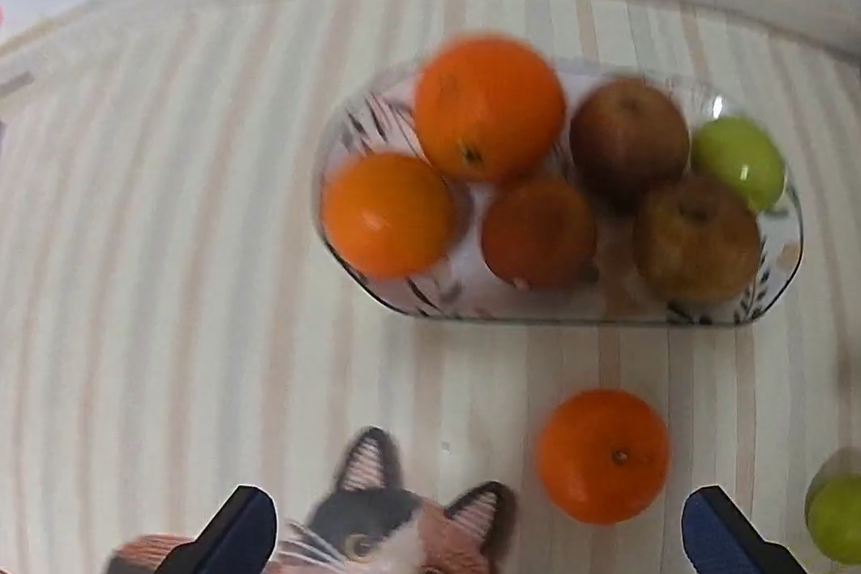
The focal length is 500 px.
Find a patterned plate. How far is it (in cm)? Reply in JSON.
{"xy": [375, 120], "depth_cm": 25.9}
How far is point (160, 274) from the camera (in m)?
0.262
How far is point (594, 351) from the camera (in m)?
0.257
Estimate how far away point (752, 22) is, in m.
0.303
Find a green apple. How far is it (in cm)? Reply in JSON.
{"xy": [731, 150], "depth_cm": 22.0}
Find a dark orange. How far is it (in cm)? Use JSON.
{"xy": [605, 446], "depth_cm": 20.3}
